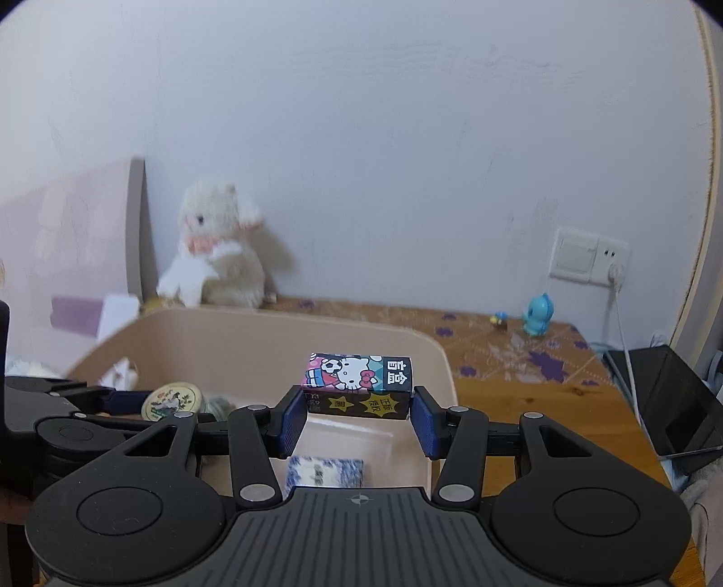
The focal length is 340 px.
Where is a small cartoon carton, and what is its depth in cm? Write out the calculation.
Pixel: (367, 386)
Endpoints: (301, 383), (412, 388)
Apparent span = √((412 − 301)² + (388 − 383)²) = 111 px
Real span ≈ 4.4 cm
Distance from the camera = focal length × real span ÷ apparent span = 340 × 4.4 ÷ 111 = 13.5 cm
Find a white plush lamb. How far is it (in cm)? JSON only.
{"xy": [217, 267], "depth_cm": 43.4}
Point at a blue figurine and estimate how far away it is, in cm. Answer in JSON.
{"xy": [541, 308], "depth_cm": 49.2}
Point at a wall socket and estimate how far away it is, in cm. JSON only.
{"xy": [583, 258], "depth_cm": 50.1}
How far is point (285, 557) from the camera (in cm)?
4.1
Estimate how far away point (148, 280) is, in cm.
63.7
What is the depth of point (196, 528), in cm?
4.4
